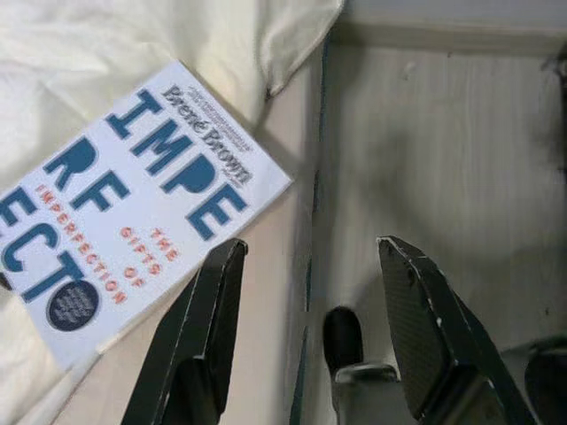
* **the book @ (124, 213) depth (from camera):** 0.269 m
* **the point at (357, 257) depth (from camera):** 0.706 m
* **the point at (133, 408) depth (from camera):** 0.062 m
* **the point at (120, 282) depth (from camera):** 0.260 m
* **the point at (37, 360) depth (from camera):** 0.283 m
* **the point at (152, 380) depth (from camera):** 0.065 m
